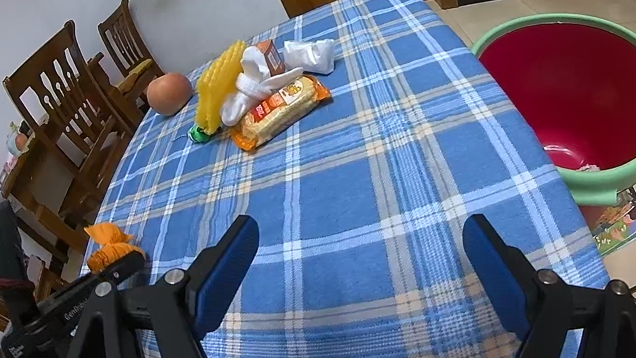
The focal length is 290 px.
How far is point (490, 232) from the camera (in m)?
0.09
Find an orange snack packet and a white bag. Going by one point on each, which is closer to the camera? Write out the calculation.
Orange snack packet: at (302, 95), depth ≈ 25.3 cm
White bag: at (315, 57), depth ≈ 29.0 cm
Compare the depths: 25.3 < 29.0
Closer to the camera: orange snack packet
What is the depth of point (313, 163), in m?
0.22
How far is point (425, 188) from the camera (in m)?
0.17
